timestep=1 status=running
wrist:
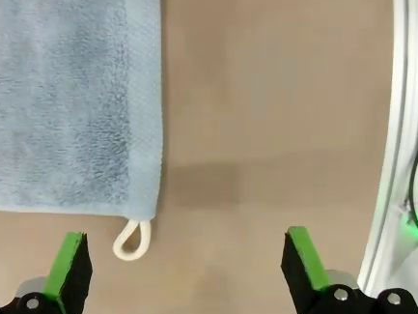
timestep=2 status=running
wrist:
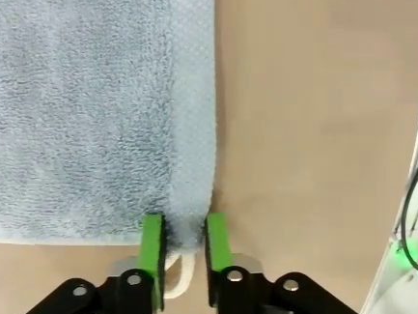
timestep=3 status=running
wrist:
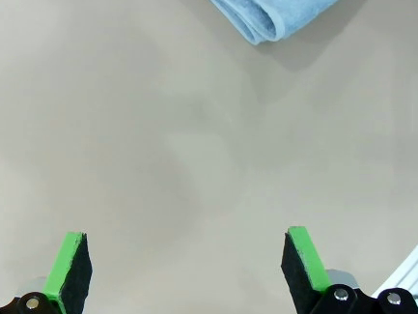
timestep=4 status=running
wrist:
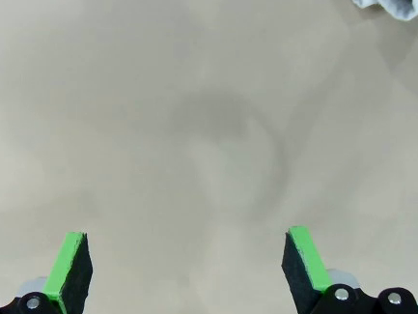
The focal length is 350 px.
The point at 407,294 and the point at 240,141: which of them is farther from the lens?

point at 240,141

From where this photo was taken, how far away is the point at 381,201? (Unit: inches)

10.9

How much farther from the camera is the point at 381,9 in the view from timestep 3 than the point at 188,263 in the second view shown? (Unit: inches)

5.8

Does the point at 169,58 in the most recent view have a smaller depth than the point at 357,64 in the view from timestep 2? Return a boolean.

False

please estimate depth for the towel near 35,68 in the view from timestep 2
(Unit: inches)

4.6

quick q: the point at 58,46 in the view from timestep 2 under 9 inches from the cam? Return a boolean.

True

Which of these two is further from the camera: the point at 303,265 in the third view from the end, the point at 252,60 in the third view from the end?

point at 303,265 in the third view from the end

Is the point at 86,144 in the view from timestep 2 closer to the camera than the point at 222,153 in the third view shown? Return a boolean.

True

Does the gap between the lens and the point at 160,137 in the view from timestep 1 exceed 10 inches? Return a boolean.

False

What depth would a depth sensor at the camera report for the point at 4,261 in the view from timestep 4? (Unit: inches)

9.8

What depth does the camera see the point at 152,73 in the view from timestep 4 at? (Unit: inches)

9.6

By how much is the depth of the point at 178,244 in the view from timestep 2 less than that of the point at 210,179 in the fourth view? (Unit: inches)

4.3

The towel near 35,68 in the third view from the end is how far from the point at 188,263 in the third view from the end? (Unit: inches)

4.2

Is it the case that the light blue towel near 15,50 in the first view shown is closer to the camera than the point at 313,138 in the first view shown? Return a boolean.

True

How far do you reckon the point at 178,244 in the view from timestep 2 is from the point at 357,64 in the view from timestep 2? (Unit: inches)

4.5

